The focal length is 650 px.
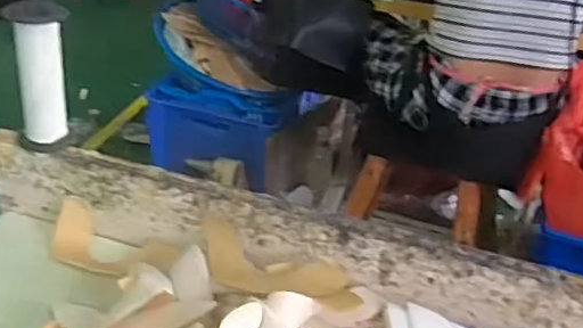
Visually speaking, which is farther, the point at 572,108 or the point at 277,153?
the point at 277,153

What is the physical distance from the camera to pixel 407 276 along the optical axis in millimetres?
632

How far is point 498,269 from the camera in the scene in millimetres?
595

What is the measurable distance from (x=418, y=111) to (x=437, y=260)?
0.797m

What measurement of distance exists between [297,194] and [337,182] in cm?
12.8

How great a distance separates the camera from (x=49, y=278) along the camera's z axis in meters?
0.683

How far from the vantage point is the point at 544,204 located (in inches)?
53.42

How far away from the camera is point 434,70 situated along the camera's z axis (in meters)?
1.331

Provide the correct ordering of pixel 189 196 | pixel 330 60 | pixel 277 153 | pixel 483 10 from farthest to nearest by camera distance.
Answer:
pixel 277 153, pixel 330 60, pixel 483 10, pixel 189 196

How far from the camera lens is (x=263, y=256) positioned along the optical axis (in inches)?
26.09

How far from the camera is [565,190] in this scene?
130.1 centimetres

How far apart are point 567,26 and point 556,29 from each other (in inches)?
0.81

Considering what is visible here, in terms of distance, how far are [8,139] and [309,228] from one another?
0.338 m

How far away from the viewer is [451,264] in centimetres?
61.1

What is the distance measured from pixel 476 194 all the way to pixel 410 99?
0.844ft

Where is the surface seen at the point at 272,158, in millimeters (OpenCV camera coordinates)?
(-52, -14, 1826)

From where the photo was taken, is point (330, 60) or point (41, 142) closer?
point (41, 142)

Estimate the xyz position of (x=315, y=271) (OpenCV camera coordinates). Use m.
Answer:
(0.024, 0.103, 0.627)

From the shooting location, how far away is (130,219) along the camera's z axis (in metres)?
0.700

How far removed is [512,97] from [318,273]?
833 millimetres

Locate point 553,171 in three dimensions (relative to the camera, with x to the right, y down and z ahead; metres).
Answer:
(0.534, 0.015, 1.320)

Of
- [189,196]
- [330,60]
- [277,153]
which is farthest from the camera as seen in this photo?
[277,153]

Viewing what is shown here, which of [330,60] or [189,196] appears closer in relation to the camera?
[189,196]
